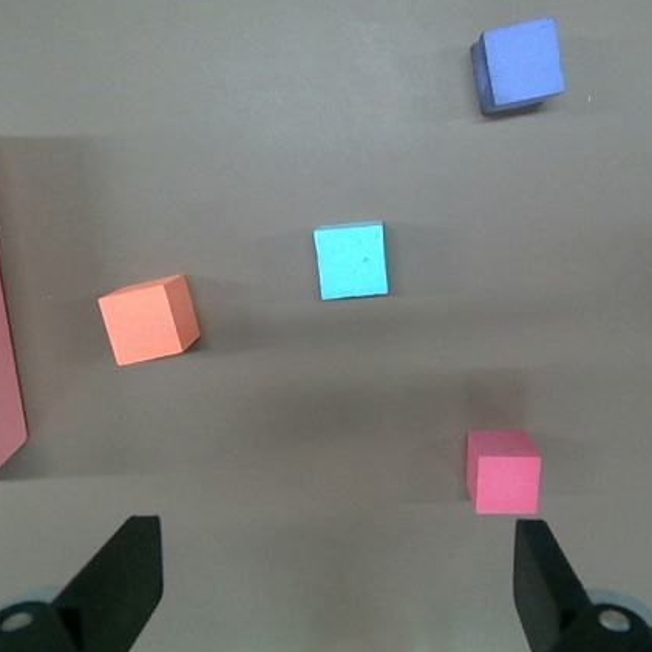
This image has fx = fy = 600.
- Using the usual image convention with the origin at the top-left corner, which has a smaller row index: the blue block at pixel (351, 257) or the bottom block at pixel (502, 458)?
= the blue block
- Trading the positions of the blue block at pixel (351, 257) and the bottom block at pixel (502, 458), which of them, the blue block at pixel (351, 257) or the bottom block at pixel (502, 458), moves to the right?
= the blue block
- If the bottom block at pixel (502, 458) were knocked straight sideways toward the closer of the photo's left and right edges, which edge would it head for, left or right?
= right
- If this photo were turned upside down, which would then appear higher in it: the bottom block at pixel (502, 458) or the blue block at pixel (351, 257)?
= the bottom block
